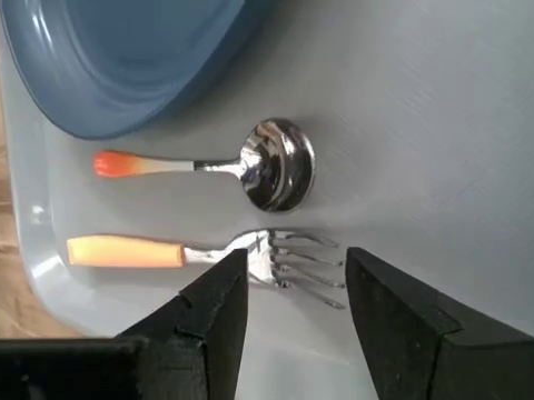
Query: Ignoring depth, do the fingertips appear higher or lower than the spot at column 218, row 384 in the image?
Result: Higher.
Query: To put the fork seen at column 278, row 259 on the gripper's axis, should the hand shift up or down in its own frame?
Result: Down.
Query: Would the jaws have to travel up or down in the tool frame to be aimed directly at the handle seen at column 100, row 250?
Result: Down.
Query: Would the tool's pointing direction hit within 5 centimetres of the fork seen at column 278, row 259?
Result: Yes.
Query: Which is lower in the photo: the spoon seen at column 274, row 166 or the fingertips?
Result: The fingertips.
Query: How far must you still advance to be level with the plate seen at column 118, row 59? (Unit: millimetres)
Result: Approx. 117 millimetres.
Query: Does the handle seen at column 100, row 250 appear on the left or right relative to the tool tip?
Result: Left.
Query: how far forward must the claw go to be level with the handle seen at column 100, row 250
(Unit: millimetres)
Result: Approx. 102 millimetres.
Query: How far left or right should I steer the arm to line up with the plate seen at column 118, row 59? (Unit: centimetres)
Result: Left 9.3 centimetres.
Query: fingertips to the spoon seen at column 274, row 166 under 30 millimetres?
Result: No.
